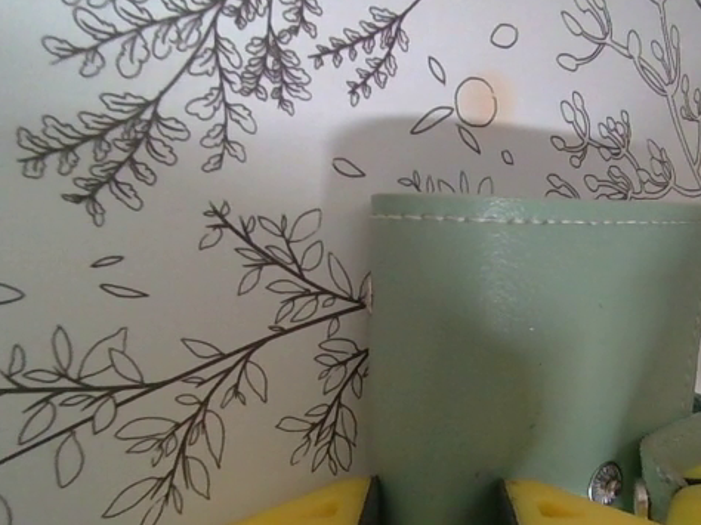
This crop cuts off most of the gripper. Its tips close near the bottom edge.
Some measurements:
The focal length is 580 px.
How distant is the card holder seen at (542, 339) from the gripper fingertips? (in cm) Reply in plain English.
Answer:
Distance from the fingertips to the card holder seen at (542, 339): 3.2 centimeters.
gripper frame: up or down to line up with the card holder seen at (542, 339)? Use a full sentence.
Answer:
Shift up.
